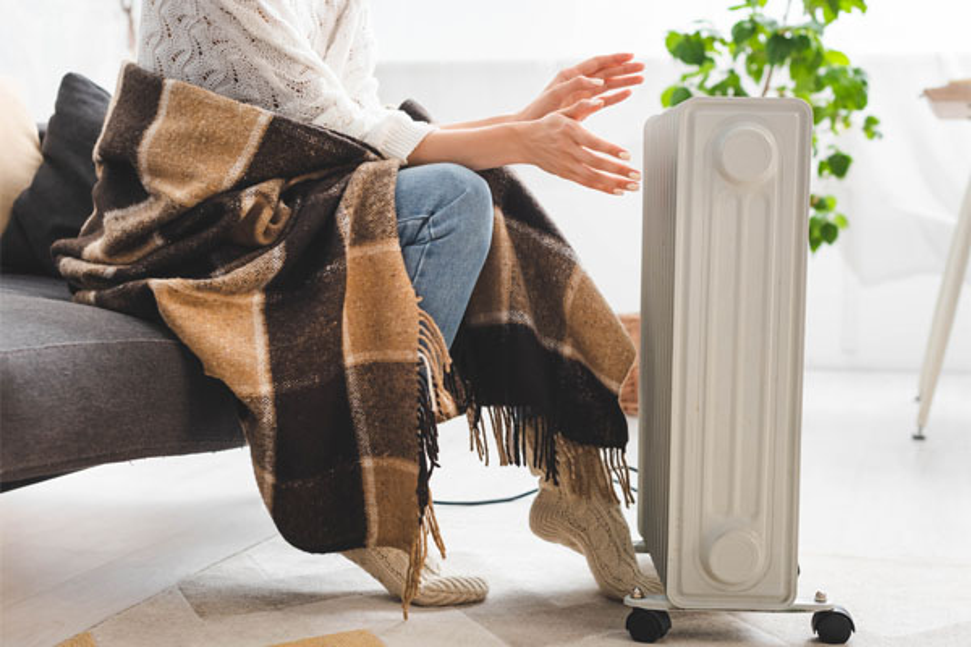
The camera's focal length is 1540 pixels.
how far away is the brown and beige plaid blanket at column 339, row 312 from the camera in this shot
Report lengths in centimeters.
172
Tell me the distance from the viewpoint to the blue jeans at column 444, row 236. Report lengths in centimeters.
179
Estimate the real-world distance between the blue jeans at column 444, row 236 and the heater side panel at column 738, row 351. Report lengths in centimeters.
37
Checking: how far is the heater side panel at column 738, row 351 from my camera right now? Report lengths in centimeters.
166
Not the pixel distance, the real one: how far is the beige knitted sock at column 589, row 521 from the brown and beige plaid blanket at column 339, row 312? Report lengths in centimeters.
42
